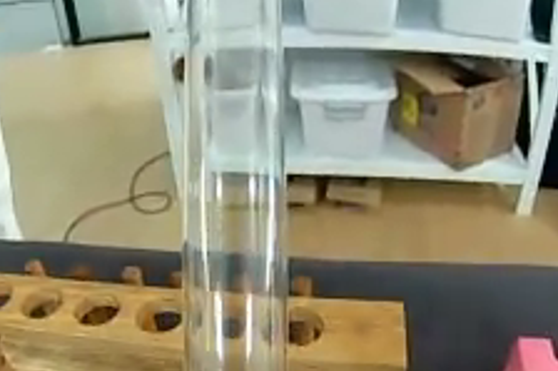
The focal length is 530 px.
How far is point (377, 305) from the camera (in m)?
0.22
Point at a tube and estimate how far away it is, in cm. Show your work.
Location: (237, 270)
Edges: (184, 320), (284, 319)
Size in the image = sqrt((284 - 184)^2 + (320 - 319)^2) = 100 px
True size ≈ 2.0 cm
Distance = focal length * true size / size in the image = 530 * 2.0 / 100 = 10.6 cm
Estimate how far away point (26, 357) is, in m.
0.30
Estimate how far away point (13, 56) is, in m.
3.34
